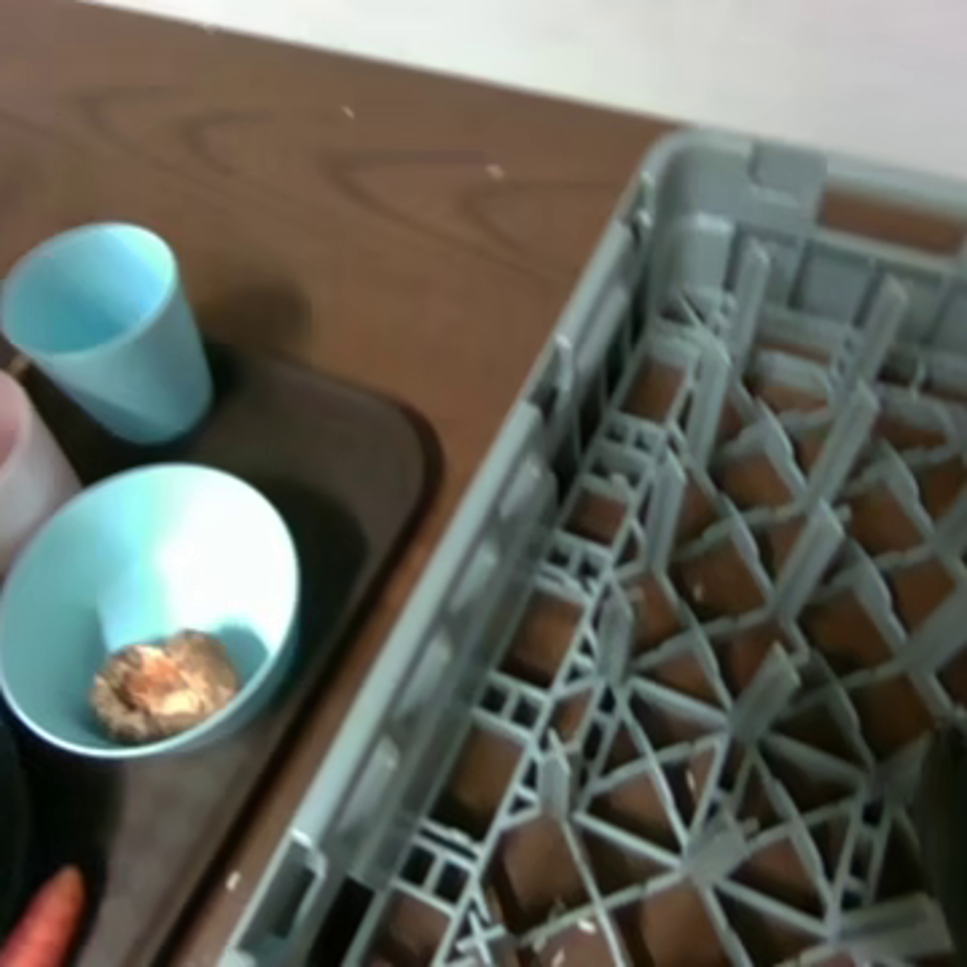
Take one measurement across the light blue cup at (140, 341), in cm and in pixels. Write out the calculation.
True size: about 10.2 cm
Endpoints: (38, 245), (208, 405)
Apparent size = sqrt((208 - 38)^2 + (405 - 245)^2) = 233 px
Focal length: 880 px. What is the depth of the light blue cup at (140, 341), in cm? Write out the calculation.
Depth = focal length * true size / apparent size = 880 * 10.2 / 233 = 38.5 cm
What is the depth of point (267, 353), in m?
0.46
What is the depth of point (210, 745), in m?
0.35
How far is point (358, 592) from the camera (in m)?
0.38
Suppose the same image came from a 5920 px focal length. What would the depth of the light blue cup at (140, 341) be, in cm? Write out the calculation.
Depth = focal length * true size / apparent size = 5920 * 10.2 / 233 = 259.2 cm
